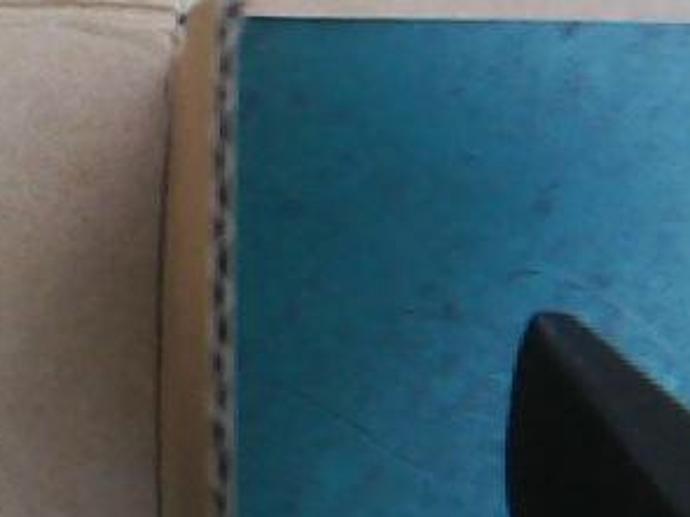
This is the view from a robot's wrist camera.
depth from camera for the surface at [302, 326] 17.4 centimeters
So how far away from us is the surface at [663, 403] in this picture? 10.5 centimeters
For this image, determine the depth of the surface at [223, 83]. 16.1 centimeters
